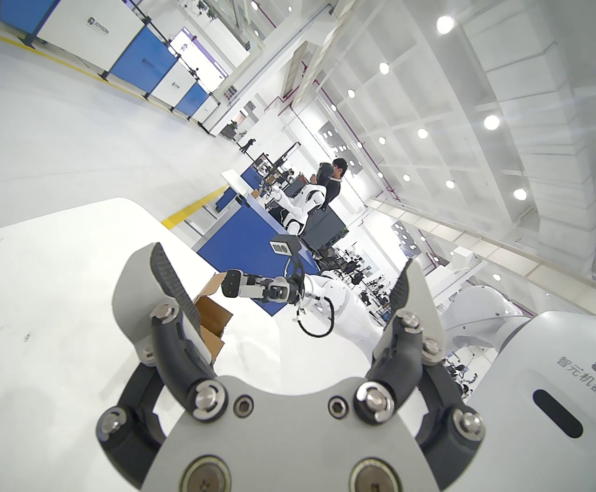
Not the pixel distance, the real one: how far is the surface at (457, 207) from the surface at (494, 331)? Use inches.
246 in

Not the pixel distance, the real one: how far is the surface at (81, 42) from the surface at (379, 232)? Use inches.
261 in

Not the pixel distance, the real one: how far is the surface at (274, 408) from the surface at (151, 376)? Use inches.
2 in

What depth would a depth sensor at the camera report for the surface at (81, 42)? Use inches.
95 in

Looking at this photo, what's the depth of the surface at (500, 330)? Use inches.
17 in

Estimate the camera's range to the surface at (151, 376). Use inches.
3 in

